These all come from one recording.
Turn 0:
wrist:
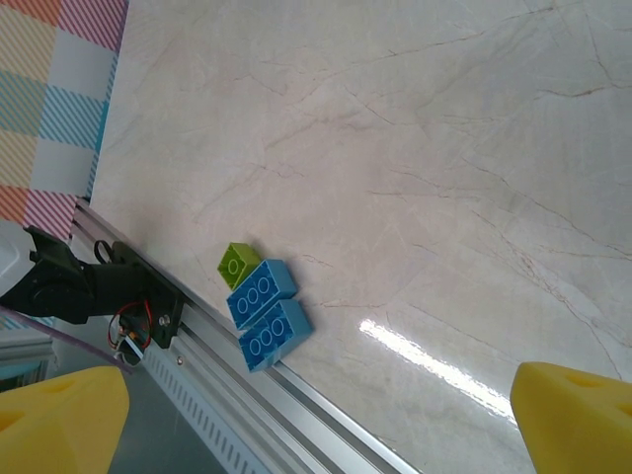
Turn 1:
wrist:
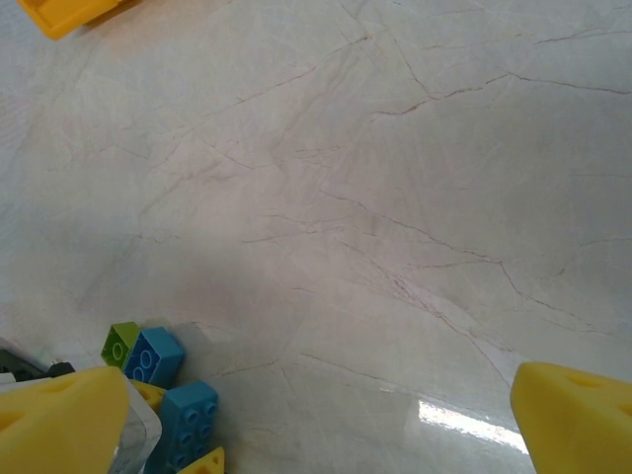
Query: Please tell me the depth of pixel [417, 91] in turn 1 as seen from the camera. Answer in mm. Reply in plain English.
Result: Its depth is about 200 mm.
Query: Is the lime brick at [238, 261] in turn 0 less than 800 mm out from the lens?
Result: yes
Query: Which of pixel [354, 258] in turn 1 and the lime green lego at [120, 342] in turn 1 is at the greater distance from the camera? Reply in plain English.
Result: The lime green lego at [120, 342] in turn 1, by depth.
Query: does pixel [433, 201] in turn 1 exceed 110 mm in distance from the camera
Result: yes
